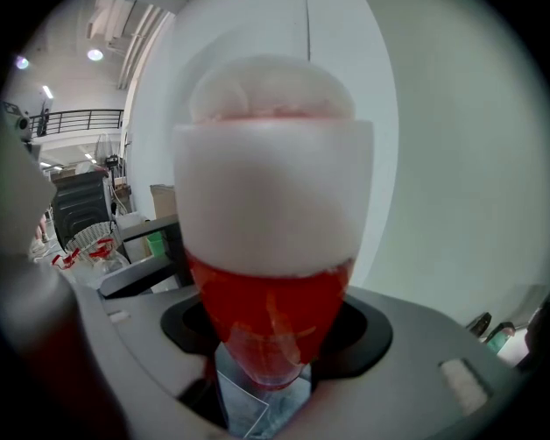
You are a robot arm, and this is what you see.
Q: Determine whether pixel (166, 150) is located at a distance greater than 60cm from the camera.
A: Nope.
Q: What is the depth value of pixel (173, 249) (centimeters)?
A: 15.7cm.
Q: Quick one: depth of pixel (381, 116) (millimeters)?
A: 89mm.
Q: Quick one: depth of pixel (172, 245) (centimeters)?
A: 15.6cm.
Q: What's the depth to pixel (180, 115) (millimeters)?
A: 278mm.
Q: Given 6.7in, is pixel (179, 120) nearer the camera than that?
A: Nope.
